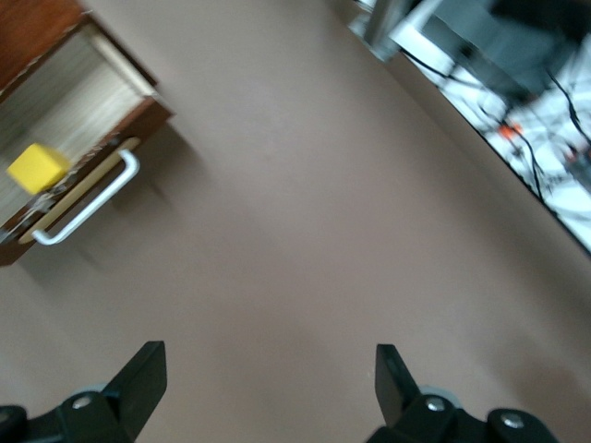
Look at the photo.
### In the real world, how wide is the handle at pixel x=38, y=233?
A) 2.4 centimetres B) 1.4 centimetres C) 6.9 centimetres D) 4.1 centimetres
D) 4.1 centimetres

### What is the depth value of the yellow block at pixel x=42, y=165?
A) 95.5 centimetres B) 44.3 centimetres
B) 44.3 centimetres

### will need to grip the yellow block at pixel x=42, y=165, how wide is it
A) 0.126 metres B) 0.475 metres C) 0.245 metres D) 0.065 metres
D) 0.065 metres

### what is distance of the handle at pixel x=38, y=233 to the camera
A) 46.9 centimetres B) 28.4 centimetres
A) 46.9 centimetres

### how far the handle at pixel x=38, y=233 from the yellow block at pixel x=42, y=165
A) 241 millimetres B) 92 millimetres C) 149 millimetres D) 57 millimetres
B) 92 millimetres

